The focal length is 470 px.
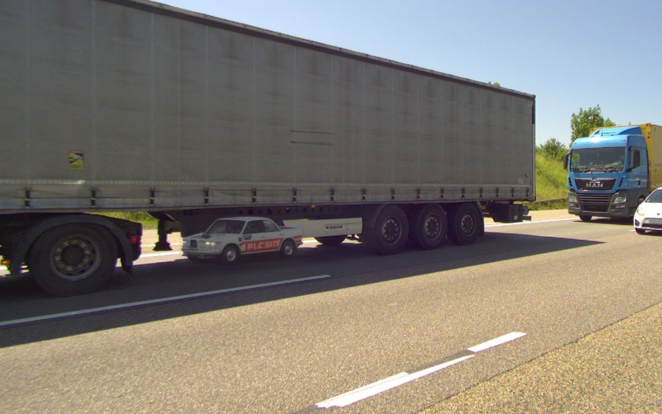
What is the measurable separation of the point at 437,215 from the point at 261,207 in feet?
14.1

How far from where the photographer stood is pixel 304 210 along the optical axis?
910cm

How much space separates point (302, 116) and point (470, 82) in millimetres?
4984

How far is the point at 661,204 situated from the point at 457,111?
7.78m

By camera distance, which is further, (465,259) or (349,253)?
(349,253)

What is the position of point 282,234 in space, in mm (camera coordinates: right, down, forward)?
(-831, 453, 8366)

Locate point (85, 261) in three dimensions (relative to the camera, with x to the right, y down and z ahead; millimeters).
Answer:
(-3331, 709, 6761)

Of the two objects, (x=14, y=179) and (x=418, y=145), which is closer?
(x=14, y=179)

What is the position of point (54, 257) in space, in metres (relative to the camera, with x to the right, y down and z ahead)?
(-3.58, 0.61, 6.47)

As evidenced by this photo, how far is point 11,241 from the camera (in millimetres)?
6452

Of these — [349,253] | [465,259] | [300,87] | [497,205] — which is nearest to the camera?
[300,87]

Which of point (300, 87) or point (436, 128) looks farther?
point (436, 128)

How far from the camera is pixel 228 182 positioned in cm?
758

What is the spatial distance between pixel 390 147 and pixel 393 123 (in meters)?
0.50

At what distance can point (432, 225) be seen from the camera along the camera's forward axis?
1063cm

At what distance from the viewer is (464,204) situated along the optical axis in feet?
36.8

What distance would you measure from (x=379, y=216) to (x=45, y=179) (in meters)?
5.75

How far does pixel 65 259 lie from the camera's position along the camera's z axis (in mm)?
6649

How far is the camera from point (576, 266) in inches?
320

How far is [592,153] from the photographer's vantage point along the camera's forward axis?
19.2 metres

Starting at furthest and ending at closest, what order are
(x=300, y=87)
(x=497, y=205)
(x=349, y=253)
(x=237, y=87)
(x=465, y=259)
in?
1. (x=497, y=205)
2. (x=349, y=253)
3. (x=465, y=259)
4. (x=300, y=87)
5. (x=237, y=87)

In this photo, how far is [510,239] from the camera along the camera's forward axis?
12.3 meters

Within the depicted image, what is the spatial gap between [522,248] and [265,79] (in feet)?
22.2
